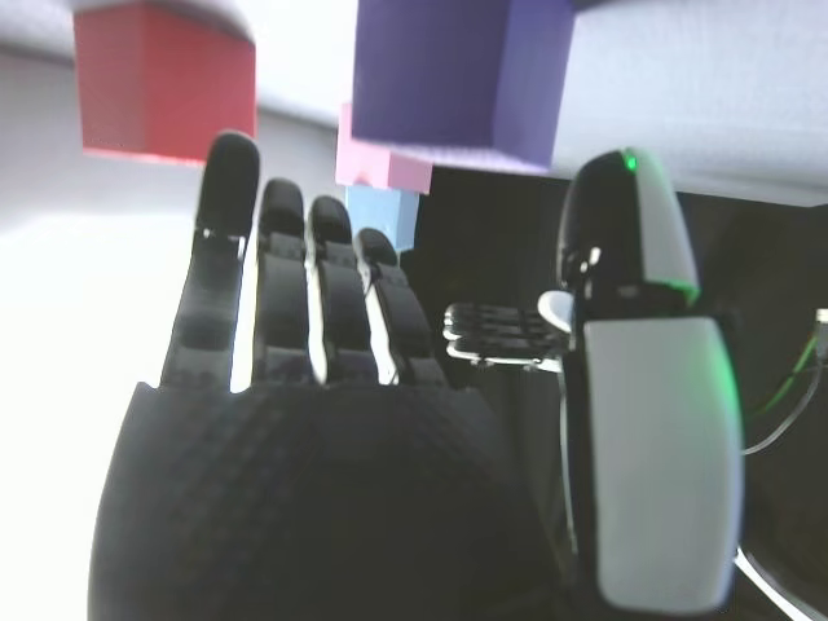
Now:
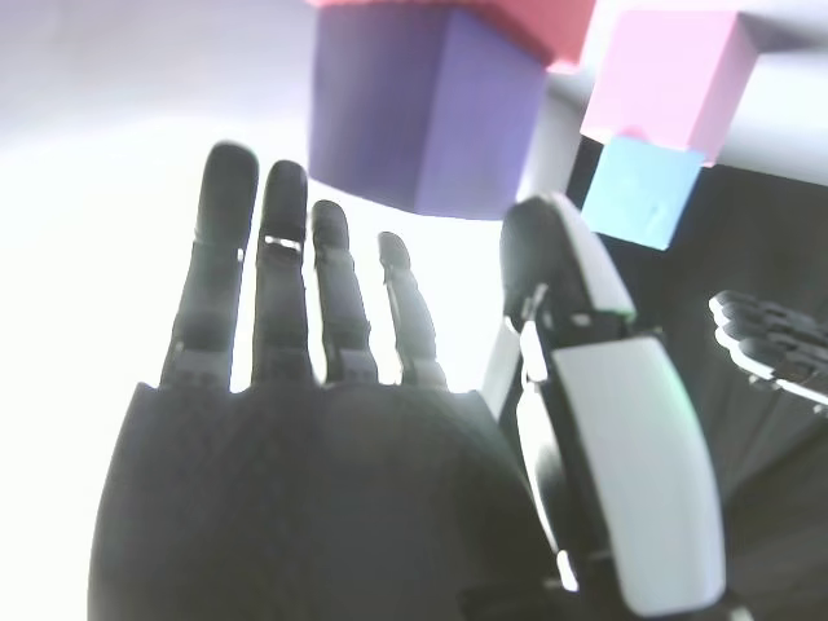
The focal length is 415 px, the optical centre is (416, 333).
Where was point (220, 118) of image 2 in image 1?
[85, 208]
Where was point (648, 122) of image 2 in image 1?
[365, 174]
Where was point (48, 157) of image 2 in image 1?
out of view
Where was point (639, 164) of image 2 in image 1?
[369, 200]
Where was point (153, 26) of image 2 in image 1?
[27, 157]
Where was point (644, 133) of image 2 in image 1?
[364, 181]
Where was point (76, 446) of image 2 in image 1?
[7, 460]
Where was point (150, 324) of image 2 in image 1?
[54, 359]
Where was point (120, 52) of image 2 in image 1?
[6, 177]
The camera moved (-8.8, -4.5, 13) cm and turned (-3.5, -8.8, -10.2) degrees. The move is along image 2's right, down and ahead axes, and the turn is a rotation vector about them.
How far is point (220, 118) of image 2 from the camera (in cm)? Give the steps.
Match in image 1: (85, 208)
Lens distortion: too large to triangulate
Depth ~ 24.4 cm
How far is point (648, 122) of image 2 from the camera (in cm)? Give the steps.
Match in image 1: (365, 174)
Lens distortion: too large to triangulate
Depth ~ 21.4 cm
